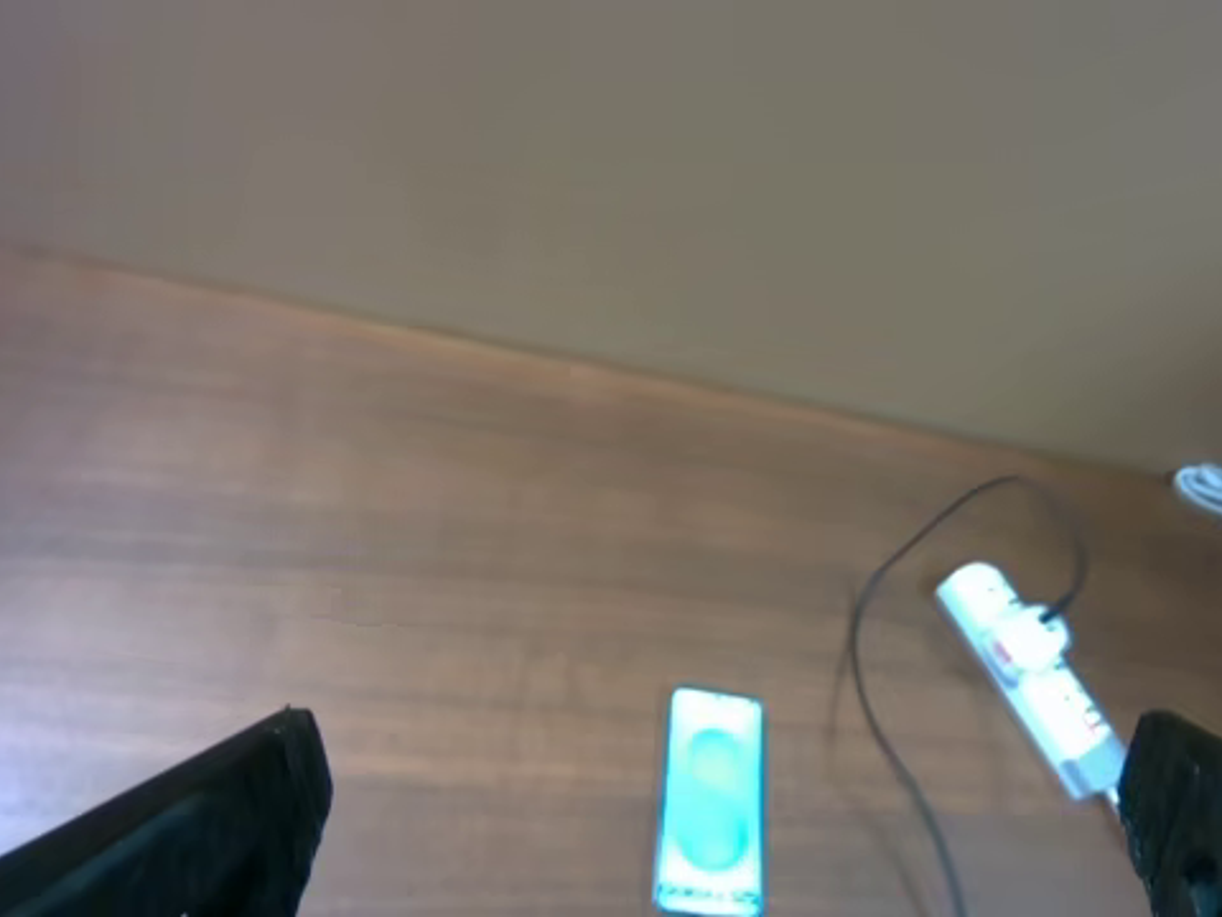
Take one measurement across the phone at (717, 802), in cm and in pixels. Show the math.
Physical size ≈ 7.0 cm
Edge pixels: (663, 802), (762, 802)
Size in pixels = 762 - 663 = 99 px
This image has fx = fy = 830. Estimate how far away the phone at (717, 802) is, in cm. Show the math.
Distance = focal length × physical size / size in pixels = 830 × 7.0 / 99 = 58.7 cm
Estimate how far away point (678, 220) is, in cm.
66.2
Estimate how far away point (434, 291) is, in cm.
70.7
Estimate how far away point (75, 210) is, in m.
0.625
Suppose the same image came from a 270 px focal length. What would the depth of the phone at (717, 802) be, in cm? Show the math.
Distance = focal length × physical size / size in pixels = 270 × 7.0 / 99 = 19.1 cm
